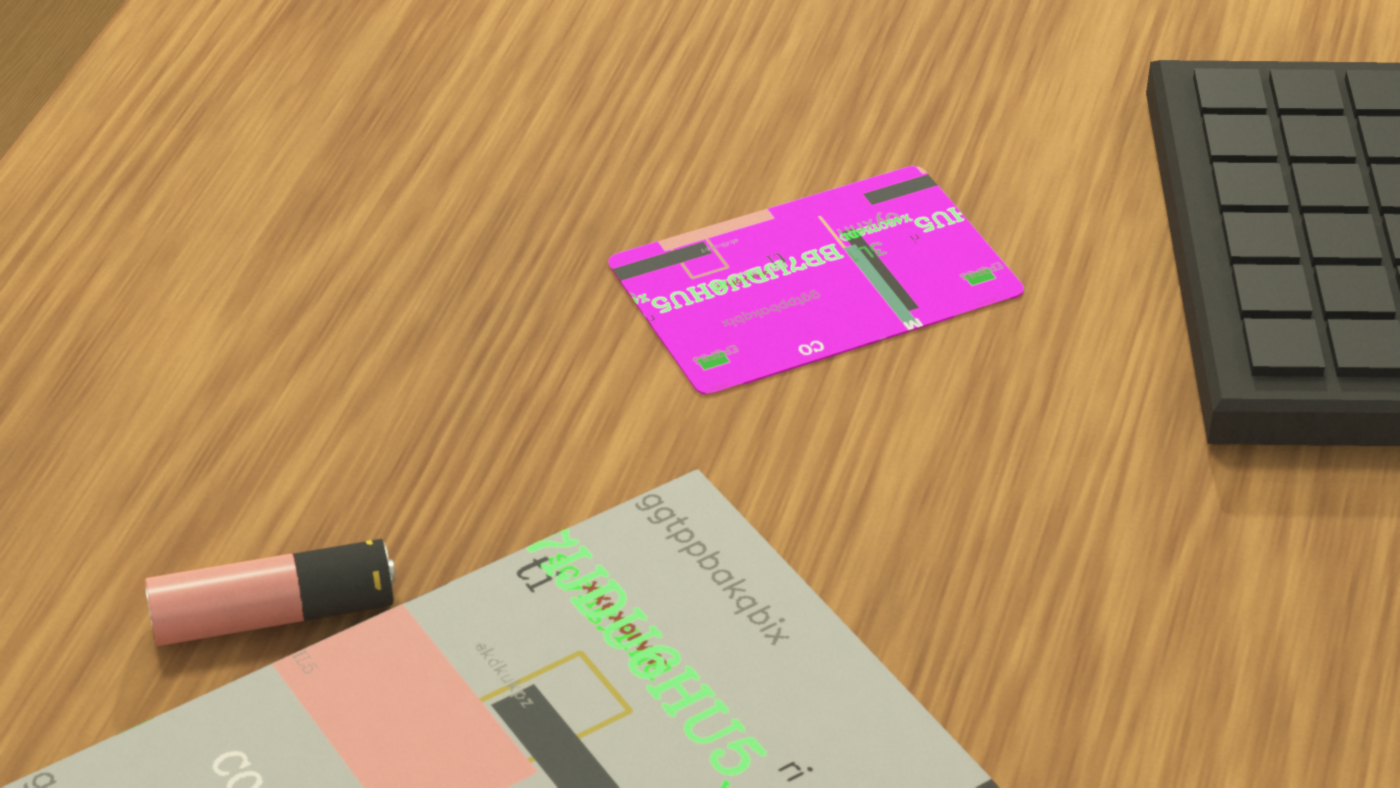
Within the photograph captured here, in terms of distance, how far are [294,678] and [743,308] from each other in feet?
0.557

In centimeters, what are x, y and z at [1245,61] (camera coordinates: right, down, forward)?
(13.8, -8.4, 74.2)

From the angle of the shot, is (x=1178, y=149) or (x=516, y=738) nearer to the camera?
(x=516, y=738)

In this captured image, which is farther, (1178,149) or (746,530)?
(1178,149)

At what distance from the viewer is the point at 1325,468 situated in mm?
654

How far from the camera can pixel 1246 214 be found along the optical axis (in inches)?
27.26

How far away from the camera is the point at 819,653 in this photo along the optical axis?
0.573 m

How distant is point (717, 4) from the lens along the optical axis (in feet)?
2.568

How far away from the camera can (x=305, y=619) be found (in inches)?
24.12

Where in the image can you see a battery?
[270, 591]

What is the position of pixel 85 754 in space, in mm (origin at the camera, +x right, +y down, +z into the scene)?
(-116, 68, 553)

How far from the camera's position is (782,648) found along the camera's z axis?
22.59 inches

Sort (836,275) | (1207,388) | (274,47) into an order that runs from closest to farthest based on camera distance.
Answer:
(1207,388) → (836,275) → (274,47)

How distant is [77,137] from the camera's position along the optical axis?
0.738m

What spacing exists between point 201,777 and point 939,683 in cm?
15.4

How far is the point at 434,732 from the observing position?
557 millimetres
